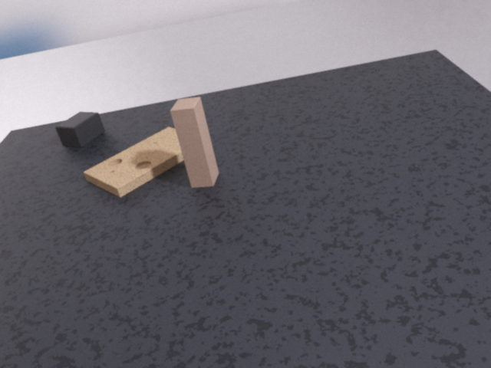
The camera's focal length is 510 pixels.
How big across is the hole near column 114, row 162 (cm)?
1.7

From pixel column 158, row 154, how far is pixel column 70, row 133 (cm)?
15.6

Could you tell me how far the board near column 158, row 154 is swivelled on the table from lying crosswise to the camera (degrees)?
45

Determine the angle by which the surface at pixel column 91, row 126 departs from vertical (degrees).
0

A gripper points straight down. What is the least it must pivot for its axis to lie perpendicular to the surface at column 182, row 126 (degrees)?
90

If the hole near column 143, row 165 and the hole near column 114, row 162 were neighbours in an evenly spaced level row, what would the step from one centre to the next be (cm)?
4.2

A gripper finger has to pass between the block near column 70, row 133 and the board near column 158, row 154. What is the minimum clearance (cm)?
9.0

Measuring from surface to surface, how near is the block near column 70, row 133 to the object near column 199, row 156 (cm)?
21.1

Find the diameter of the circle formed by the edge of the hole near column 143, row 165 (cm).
1.9

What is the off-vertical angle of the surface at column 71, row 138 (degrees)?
0

